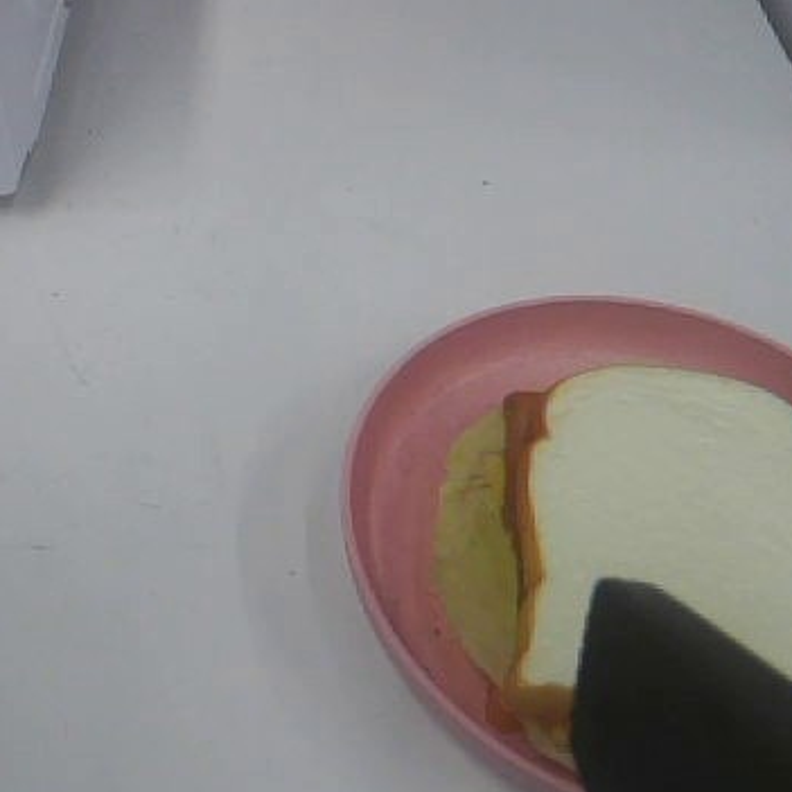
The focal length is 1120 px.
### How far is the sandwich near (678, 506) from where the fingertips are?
about 27.9 cm

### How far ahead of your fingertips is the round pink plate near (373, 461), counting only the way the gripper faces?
about 27.2 cm

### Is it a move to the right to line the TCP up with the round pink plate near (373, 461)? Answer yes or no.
yes

